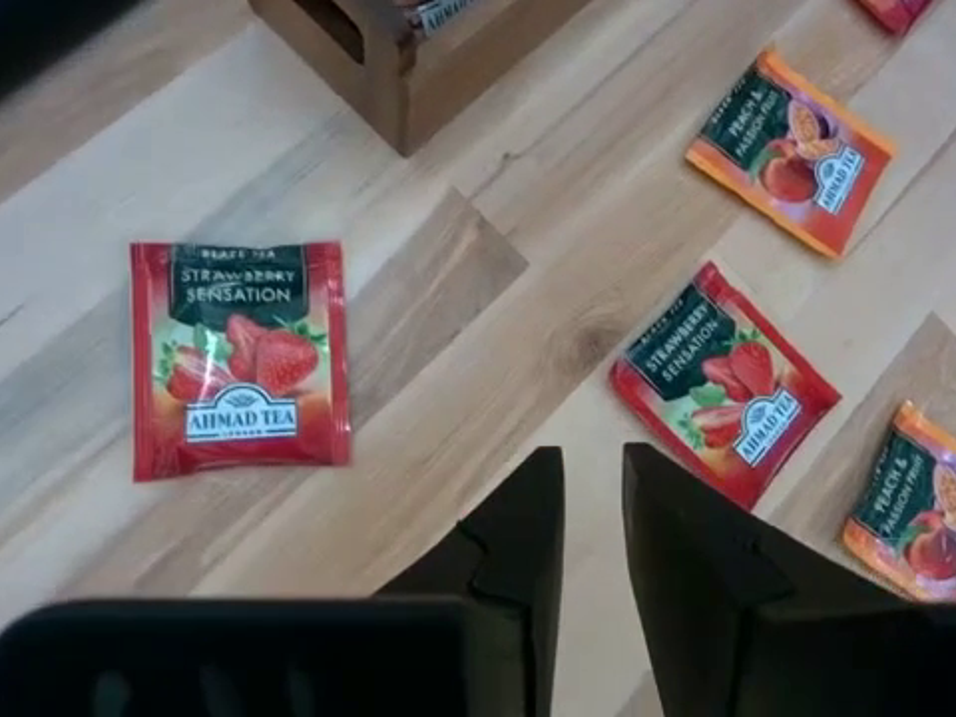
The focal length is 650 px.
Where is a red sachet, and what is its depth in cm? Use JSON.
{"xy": [239, 367], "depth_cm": 20.6}
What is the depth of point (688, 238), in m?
0.251
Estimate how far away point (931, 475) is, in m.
0.258
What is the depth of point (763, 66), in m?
0.267
